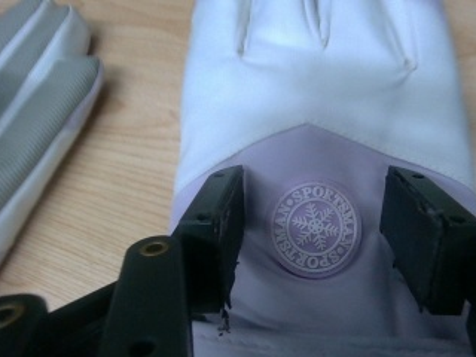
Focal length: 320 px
### In a horizontally flipped copy of this photo, is the glove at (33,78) to the left or right of the round embossed badge?
right

### Would the round embossed badge be cut away before the middle if you cropped the photo bit by bit from its left side?
no

### If the picture were flipped upside down, would the glove be below the round embossed badge?
yes

### With the camera turning rightward, would whatever is at the centre of the current view leave the shot later or earlier than the glove?
later

